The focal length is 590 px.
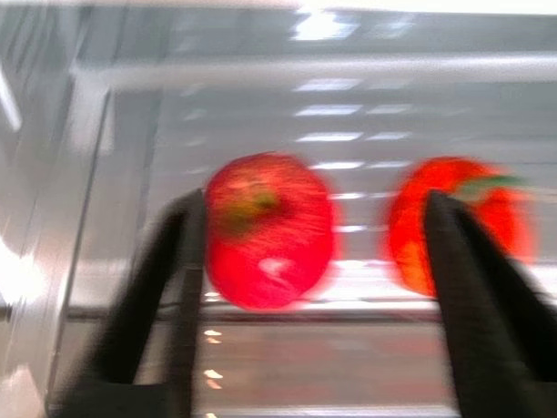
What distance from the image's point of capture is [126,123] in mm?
383

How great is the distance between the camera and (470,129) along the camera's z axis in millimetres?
401

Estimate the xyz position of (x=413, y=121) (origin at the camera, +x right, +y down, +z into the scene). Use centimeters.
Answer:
(9.1, -5.9, 40.0)

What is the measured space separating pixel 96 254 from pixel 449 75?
266 mm

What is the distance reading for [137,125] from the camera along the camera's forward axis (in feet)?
1.26

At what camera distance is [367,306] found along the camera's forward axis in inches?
16.20

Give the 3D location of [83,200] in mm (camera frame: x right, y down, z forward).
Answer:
(-123, -5, 366)

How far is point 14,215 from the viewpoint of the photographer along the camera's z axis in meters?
0.35

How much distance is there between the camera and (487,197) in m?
0.35

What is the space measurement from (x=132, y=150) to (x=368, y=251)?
0.17m

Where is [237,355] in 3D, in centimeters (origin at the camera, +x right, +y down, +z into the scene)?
(-2.7, 9.7, 38.8)

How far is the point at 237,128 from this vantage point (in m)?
0.40

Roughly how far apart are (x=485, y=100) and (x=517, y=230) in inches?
3.94

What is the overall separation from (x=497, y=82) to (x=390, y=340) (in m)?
0.19

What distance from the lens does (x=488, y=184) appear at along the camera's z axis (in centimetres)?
36.2

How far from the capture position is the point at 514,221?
35.8 cm
